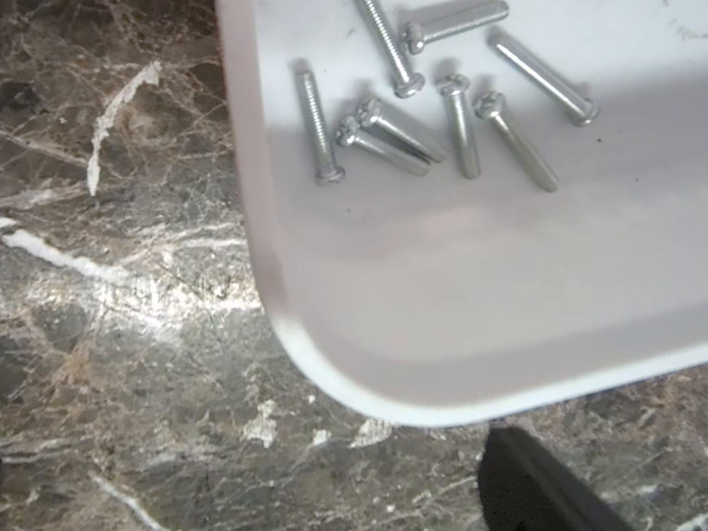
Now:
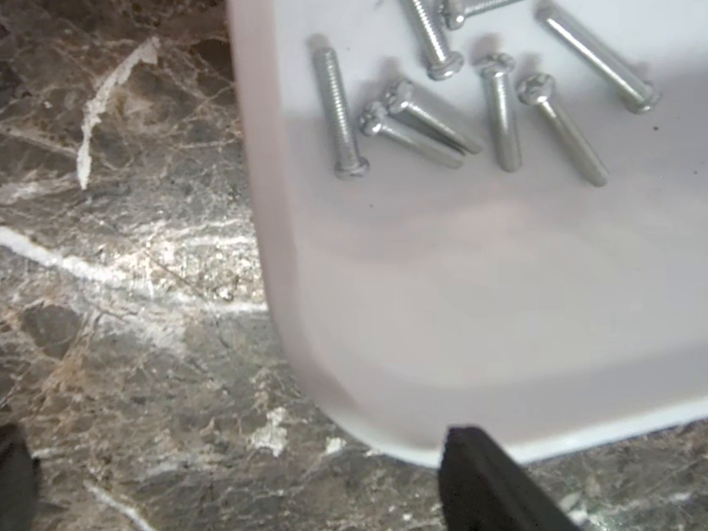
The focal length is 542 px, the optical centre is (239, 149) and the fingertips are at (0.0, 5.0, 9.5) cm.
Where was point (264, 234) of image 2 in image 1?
[253, 233]
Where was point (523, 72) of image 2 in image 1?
[478, 91]
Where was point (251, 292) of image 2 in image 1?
[243, 290]
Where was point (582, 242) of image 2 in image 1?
[536, 241]
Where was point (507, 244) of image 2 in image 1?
[469, 242]
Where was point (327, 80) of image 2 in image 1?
[306, 97]
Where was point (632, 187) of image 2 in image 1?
[579, 191]
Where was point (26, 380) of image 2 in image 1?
[38, 373]
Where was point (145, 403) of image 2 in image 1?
[146, 395]
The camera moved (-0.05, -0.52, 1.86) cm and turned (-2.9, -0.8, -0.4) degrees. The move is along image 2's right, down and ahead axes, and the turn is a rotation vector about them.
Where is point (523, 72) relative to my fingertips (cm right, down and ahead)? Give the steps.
Same point in image 1: (478, 91)
Lens distortion: small
With the camera's turn undone = (478, 91) rotated by (2.9, 0.8, 0.4) degrees = (489, 64)
Shift in x = 489 - 523 = -34 px
Pixels from centre = 489 - 239 = 250 px
Depth = (focal length * move right - pixels from centre * move ahead) / shift = (542 * (-0.05) - 250 * 1.86) / (-34) = (-27.1 - 465) / (-34) = -492.1 / (-34) = 14.5 cm
Right of the camera ≈ 7.6 cm
Down from the camera ≈ -1.9 cm
From the fingertips = (right, down, depth) - fingertips = (7.6, -1.9, 14.5) - (0.0, 5.0, 9.5) = (7.6, -6.9, 5.0) cm
Would closing now pinch that exact spot? no
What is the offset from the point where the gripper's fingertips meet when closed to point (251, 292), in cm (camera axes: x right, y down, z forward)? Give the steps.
Same point in image 1: (243, 290)
Lens distortion: small
With the camera's turn undone = (243, 290) rotated by (2.9, 0.8, 0.4) degrees = (250, 261)
Shift in y = 261 - 292 = -31 px
Pixels from centre = 261 - 149 = 112 px
Depth = (focal length * move down - pixels from centre * move ahead) / shift = (542 * (-0.52) - 112 * 1.86) / (-31) = (-281.84 - 208.32) / (-31) = -490.16 / (-31) = 15.8 cm
Right of the camera ≈ 0.4 cm
Down from the camera ≈ 3.9 cm
From the fingertips = (right, down, depth) - fingertips = (0.4, 3.9, 15.8) - (0.0, 5.0, 9.5) = (0.4, -1.1, 6.3) cm
Would closing now pinch that exact spot? no
